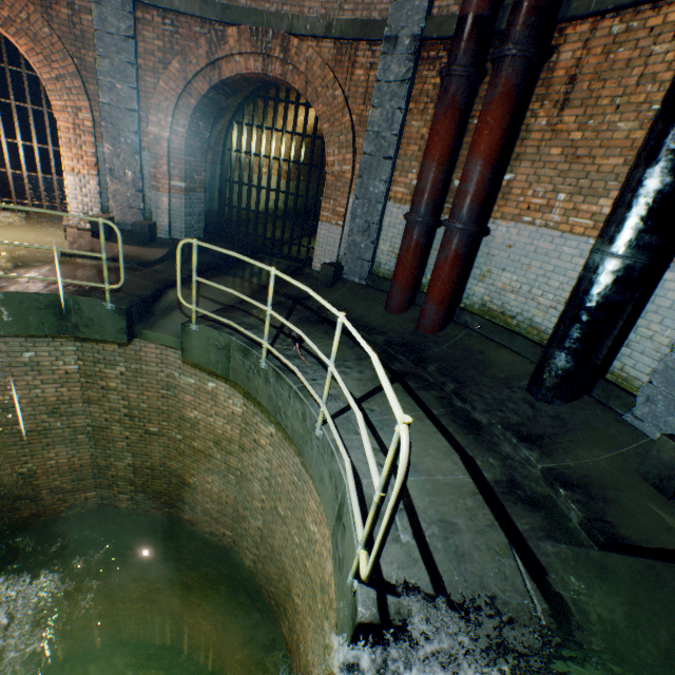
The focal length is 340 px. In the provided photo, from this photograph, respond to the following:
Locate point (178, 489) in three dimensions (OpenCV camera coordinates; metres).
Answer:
(-3.36, 3.22, 7.14)

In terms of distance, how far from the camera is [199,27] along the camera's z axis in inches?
259

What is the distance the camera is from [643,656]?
2.12 meters

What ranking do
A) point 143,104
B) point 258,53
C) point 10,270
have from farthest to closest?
point 143,104 > point 258,53 > point 10,270

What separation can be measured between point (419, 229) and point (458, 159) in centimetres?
131

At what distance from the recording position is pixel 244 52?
6602mm

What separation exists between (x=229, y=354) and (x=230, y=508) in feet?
11.9

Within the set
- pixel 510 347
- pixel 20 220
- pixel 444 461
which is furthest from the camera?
pixel 20 220

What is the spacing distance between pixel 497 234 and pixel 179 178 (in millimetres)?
6856

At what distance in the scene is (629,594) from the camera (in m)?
2.45

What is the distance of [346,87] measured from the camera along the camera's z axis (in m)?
6.43

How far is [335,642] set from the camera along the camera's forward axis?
146 inches

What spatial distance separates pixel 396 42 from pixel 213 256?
6.13 metres

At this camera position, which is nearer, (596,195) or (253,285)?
(596,195)

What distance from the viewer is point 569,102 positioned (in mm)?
4434

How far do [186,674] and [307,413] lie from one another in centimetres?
1061

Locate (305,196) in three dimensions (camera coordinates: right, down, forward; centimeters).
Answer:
(-97, -423, 1014)

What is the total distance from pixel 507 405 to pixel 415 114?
203 inches

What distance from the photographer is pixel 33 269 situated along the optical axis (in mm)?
5926

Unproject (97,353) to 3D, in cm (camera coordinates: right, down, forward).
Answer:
(-419, 29, 589)

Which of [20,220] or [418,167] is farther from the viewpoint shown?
[20,220]

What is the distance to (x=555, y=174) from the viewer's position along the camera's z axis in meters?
4.63

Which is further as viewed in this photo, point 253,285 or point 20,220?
point 20,220
